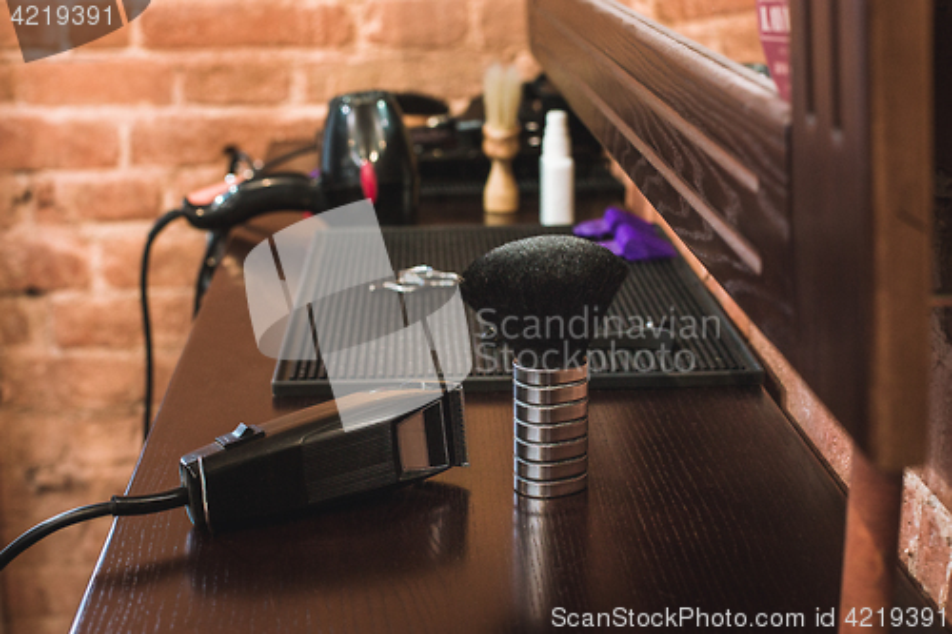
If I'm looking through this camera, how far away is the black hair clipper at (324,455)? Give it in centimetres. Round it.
about 86 centimetres

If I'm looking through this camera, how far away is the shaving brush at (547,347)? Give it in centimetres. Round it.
about 82 centimetres

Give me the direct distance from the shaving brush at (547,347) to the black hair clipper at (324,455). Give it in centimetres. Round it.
about 15 centimetres

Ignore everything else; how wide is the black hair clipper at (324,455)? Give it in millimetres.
about 54 millimetres

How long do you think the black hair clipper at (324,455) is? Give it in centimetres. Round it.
about 17 centimetres

